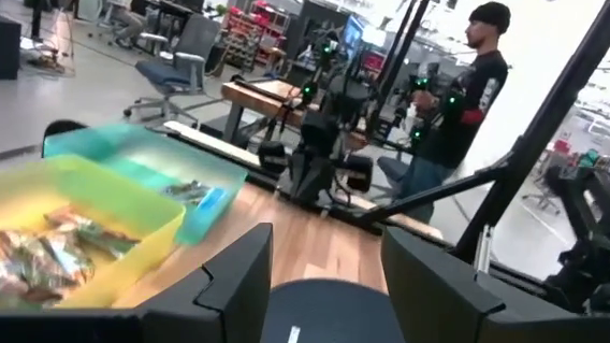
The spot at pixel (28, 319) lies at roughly 0.03 metres from the camera.
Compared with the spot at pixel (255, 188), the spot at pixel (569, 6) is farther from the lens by 3.25 metres.
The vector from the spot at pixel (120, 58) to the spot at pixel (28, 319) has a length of 5.62 metres.
